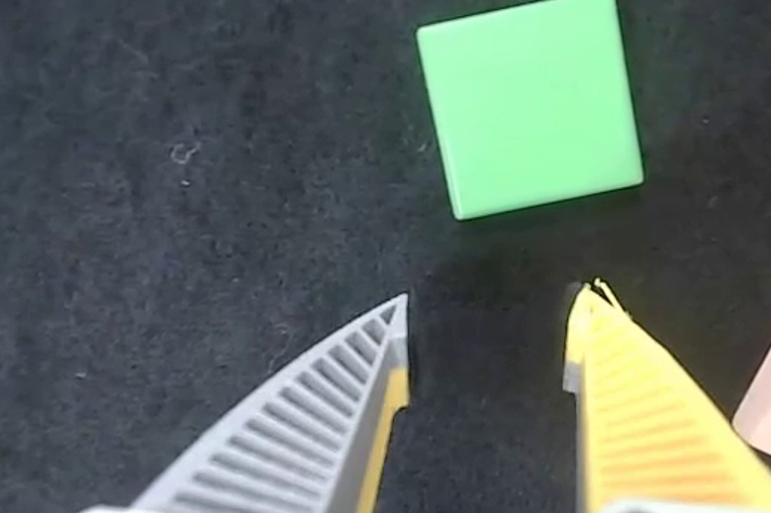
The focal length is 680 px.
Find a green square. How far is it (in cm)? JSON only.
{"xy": [530, 103], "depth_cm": 12.0}
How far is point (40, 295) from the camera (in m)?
0.14
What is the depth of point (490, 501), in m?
0.14
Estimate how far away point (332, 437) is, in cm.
9.0
